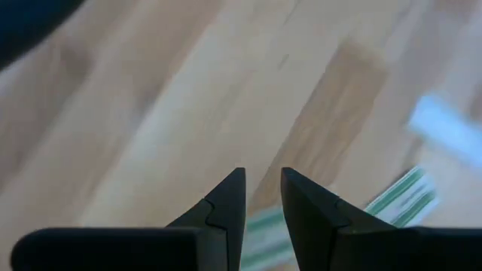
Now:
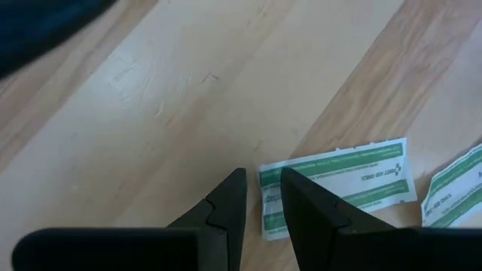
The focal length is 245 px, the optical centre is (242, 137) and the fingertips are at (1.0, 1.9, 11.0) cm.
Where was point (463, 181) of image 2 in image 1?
[385, 213]
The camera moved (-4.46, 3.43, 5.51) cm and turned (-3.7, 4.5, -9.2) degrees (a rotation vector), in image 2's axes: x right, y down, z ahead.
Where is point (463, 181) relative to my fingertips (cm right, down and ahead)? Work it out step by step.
In image 1: (385, 213)
Lens distortion: small
With the camera's turn undone = (385, 213) rotated by (3.7, -4.5, 9.2) degrees = (346, 212)
Disparity in x = 346 - 463 = -117 px
Pixels from centre = 346 - 242 = 104 px
Depth = (focal length × move right - pixels from centre × move ahead) / disparity = (245 × (-4.46) - 104 × 5.51) / (-117) = (-1092.7 - 573.04) / (-117) = -1665.74 / (-117) = 14.2 cm
Right of the camera ≈ 13.0 cm
Down from the camera ≈ 2.5 cm
Offset = (right, down, depth) - fingertips = (13.0, 2.5, 14.2) - (1.0, 1.9, 11.0) = (12.0, 0.6, 3.2) cm
Between the fingers? no
